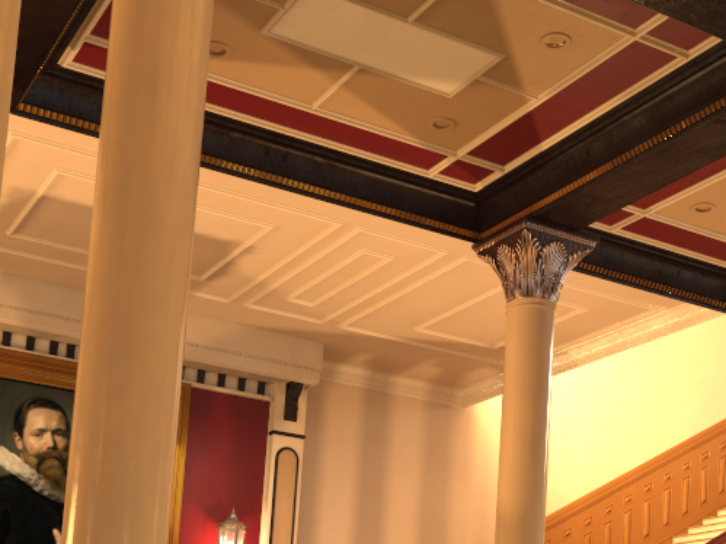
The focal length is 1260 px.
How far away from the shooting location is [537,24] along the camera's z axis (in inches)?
298

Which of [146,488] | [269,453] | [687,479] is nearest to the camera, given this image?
[146,488]

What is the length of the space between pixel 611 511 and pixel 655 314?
14.2 ft

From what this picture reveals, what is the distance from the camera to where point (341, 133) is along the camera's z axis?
29.2ft

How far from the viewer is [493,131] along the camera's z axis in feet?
28.6

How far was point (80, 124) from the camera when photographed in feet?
27.6

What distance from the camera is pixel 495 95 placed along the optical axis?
8326 millimetres

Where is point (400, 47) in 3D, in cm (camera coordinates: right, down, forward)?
(19, -126, 787)

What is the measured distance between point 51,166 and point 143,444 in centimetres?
615

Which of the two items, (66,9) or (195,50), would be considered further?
(66,9)

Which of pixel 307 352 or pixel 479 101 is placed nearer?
pixel 479 101

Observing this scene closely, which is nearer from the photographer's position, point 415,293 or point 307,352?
point 415,293

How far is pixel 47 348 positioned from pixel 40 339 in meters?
0.11

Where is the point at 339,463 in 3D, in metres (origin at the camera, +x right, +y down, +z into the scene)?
(-0.25, 2.09, 13.99)

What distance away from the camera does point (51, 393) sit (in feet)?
40.6

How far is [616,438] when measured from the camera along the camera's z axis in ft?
52.6

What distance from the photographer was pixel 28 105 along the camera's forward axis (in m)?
8.26

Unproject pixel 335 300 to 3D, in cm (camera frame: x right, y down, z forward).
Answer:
(-27, 28, 1234)

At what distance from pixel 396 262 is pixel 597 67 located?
12.2 feet

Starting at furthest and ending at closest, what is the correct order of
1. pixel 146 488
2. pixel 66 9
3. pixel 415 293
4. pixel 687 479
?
pixel 687 479 → pixel 415 293 → pixel 66 9 → pixel 146 488

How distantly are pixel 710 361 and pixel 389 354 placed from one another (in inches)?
218

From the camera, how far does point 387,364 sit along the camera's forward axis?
1419cm

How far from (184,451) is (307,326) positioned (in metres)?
1.78
